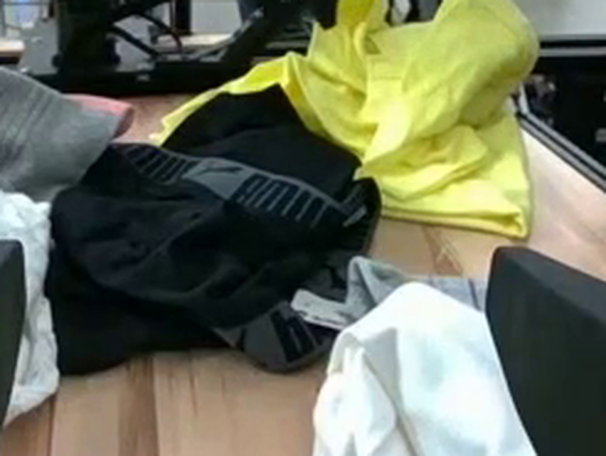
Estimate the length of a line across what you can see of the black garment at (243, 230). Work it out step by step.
Physical span ≈ 19.3 cm
Opposite edges: (52, 233), (370, 229)
Apparent span = √((370 − 52)² + (233 − 229)²) = 318 px
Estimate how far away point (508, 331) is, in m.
0.102
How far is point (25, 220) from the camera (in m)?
0.433
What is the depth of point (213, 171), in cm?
48.8
